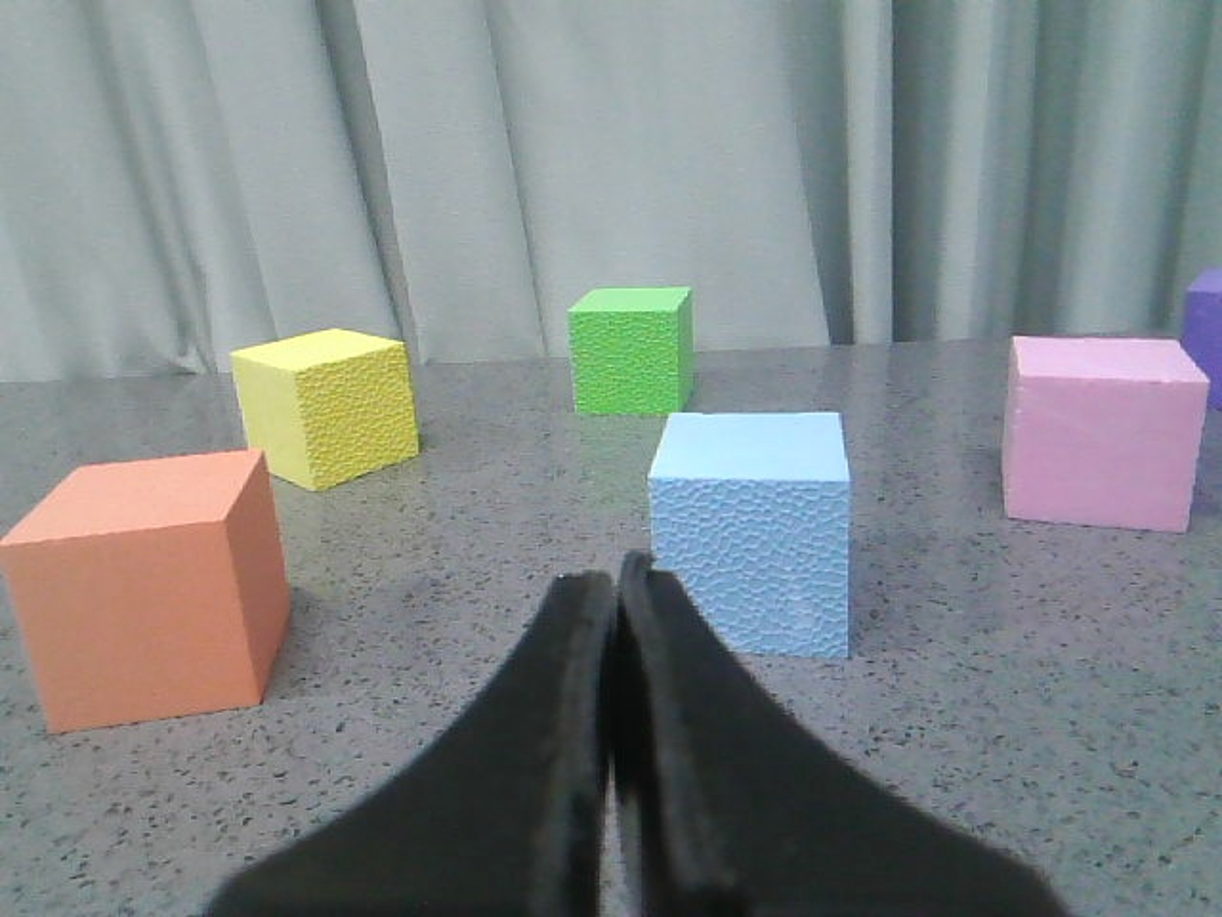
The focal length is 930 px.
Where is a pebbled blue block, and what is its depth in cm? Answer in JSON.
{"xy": [749, 530], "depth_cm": 28.3}
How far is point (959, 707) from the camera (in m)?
0.27
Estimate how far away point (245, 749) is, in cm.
26.7
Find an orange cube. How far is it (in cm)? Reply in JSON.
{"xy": [146, 583], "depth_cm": 26.8}
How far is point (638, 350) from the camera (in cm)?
51.0
